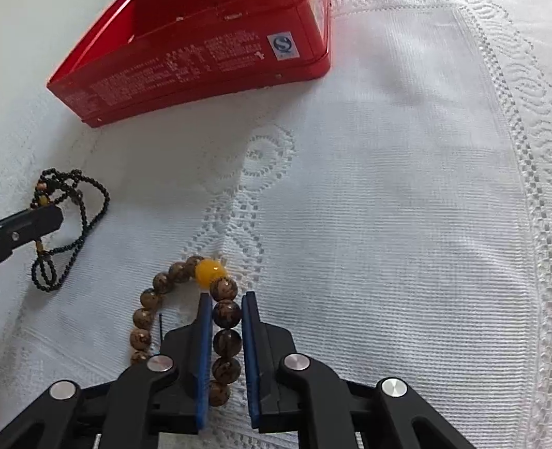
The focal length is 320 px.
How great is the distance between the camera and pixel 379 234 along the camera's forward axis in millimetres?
134

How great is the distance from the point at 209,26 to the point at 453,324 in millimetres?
196

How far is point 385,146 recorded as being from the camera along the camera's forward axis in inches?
5.94

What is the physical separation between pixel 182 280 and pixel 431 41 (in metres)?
0.22

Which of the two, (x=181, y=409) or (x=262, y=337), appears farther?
(x=262, y=337)

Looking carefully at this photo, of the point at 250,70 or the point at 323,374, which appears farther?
the point at 250,70

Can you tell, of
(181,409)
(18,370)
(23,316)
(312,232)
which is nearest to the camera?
(181,409)

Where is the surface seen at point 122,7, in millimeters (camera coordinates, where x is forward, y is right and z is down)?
(295, -179, -274)

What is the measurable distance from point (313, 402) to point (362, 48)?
8.16 inches

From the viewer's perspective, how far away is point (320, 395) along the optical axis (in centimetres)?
6.4

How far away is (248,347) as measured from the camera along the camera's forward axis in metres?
0.08

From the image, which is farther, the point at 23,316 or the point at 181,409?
the point at 23,316

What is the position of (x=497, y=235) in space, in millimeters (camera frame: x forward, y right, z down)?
(114, 97, 5)

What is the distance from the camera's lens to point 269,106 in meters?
0.19

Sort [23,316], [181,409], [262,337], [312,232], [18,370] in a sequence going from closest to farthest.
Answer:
[181,409] < [262,337] < [312,232] < [18,370] < [23,316]

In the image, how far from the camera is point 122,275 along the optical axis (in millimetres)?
172

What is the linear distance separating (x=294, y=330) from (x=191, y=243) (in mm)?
74

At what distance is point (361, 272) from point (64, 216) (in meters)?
0.23

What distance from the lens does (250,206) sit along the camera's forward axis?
0.532 feet

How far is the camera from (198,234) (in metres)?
0.17

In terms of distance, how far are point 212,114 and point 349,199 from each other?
0.386 feet

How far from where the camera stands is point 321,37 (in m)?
0.17

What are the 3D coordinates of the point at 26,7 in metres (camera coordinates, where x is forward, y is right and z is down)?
(0.435, -0.556, -0.519)
